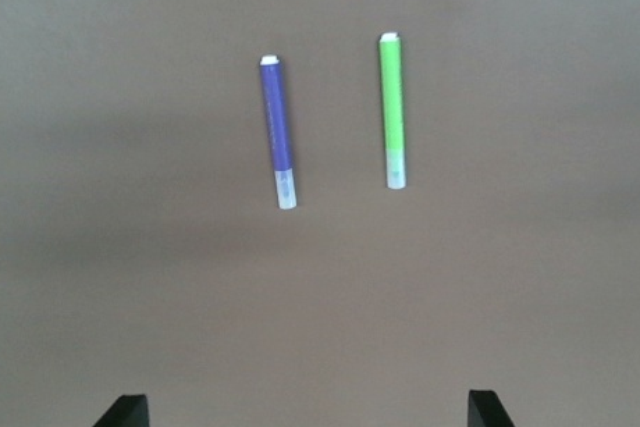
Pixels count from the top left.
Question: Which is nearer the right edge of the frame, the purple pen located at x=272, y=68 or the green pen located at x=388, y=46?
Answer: The green pen.

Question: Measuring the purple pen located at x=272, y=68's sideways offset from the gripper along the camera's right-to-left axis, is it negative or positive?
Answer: Positive.

